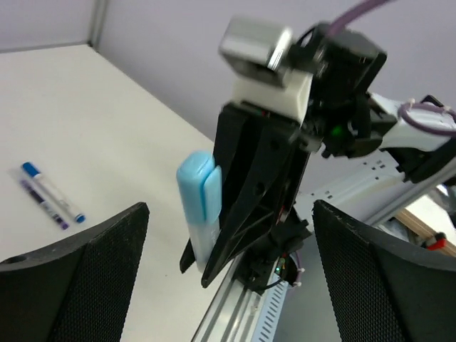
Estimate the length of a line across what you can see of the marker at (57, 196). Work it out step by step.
Physical size ~ 14.5 cm
Edge pixels: (24, 164), (83, 221)
Size in pixels = sqrt((83 - 24)**2 + (221 - 164)**2) = 82 px
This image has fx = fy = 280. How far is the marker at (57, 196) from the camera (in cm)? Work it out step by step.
Distance = focal length * physical size / size in pixels = 280 * 14.5 / 82 = 49.5 cm
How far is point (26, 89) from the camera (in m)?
0.603
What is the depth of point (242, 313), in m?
0.506
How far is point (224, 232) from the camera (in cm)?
20.4
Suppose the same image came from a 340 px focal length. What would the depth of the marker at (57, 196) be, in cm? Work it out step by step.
Distance = focal length * physical size / size in pixels = 340 * 14.5 / 82 = 60.1 cm
